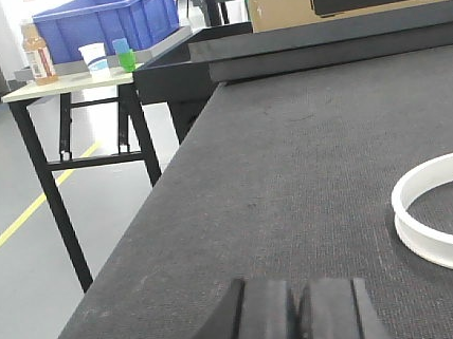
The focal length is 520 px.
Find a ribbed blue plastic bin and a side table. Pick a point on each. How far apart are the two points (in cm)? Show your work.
Ribbed blue plastic bin: pixel (109, 11), depth ≈ 164.8 cm
Side table: pixel (67, 88), depth ≈ 158.5 cm
Offset in the image plane ≈ 27.5 cm
Depth offset = 164.8 − 158.5 = 6.3 cm
Total distance = √(offset in the image plane² + depth offset²) = √(27.5² + 6.3²) = 28.2 cm
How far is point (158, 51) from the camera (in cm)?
178.2
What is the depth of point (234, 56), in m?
0.993
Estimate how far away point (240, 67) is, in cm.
100.7
